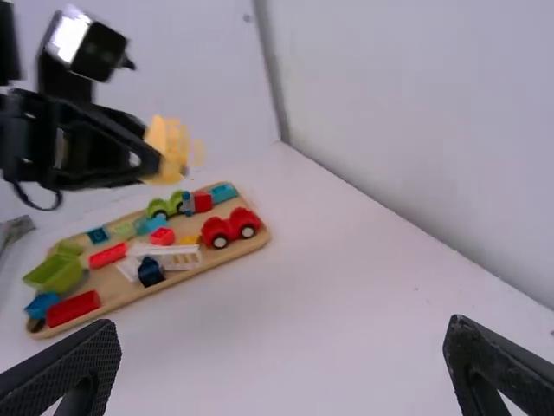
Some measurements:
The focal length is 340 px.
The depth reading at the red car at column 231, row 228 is 0.563 m.
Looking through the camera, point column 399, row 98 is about 0.499 m away.
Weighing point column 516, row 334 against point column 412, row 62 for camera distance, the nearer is point column 516, row 334.
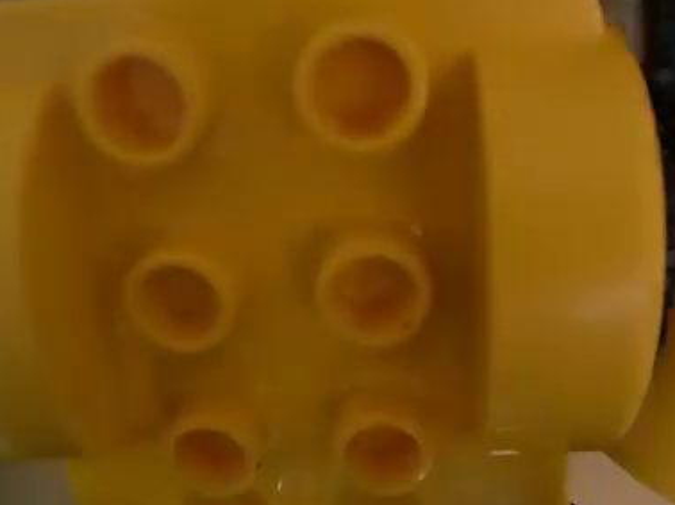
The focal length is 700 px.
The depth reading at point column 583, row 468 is 0.109 m.
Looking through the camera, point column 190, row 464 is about 0.062 m away.
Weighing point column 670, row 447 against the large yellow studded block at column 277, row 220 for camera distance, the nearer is the large yellow studded block at column 277, row 220.
